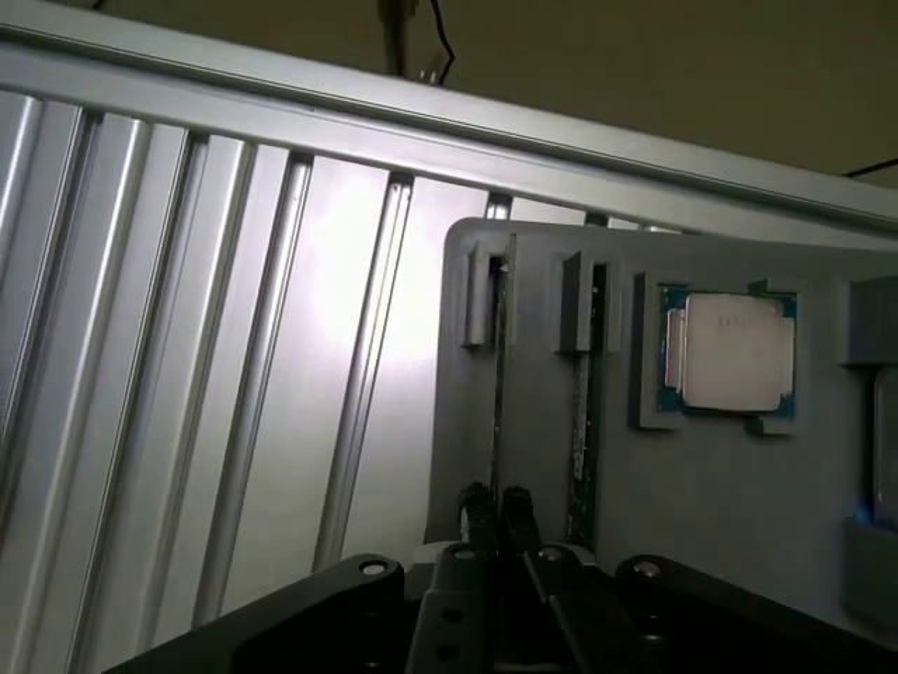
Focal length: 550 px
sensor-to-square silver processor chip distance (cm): 20
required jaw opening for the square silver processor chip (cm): 5
